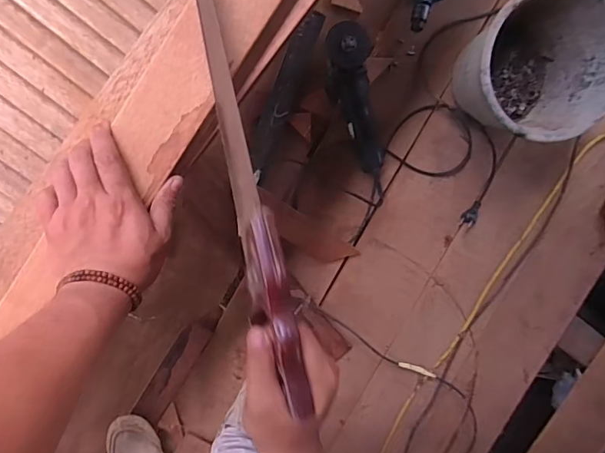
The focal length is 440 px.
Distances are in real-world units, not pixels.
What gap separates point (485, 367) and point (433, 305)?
0.706ft

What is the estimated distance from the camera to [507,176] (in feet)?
3.39

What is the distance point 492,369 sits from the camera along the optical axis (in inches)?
43.05

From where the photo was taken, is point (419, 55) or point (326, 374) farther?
point (419, 55)

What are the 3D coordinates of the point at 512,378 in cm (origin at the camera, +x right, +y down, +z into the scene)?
(50.6, 36.7, 110.0)

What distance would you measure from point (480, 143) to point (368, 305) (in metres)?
0.44

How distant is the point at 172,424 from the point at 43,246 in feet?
2.43

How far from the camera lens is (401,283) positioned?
3.377ft

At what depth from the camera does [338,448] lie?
1.08 metres

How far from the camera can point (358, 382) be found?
41.77 inches

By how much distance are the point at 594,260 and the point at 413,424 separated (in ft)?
1.94

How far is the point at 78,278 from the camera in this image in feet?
1.17

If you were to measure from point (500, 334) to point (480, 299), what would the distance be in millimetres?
96

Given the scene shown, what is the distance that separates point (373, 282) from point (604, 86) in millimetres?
587

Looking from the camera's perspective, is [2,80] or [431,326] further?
[431,326]

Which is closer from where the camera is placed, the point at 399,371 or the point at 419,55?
the point at 419,55

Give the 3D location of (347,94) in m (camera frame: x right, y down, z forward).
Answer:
(0.090, -0.266, 0.896)

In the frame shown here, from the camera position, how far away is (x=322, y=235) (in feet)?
3.18

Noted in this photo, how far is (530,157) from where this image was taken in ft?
3.39

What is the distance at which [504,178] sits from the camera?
103.4 cm

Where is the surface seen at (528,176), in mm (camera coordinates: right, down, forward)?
(522, -115, 1053)

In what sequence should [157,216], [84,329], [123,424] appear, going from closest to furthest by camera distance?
[84,329], [157,216], [123,424]

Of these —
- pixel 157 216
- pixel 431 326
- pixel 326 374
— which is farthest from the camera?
pixel 431 326
